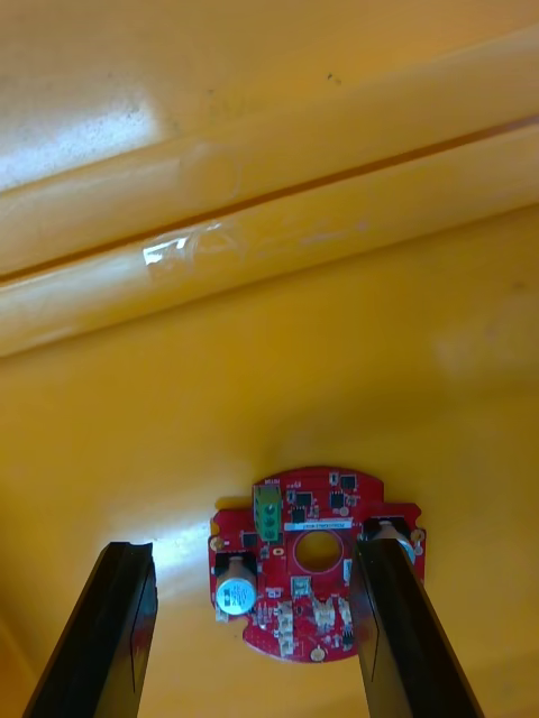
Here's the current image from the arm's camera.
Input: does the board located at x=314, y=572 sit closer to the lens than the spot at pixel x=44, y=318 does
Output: No.
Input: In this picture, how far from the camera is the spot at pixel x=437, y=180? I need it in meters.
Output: 0.088 meters.
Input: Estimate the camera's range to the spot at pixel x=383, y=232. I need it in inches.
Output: 3.6 inches.
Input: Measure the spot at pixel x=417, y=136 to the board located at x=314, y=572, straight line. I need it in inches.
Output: 6.7 inches.
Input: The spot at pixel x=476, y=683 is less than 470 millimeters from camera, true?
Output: Yes.
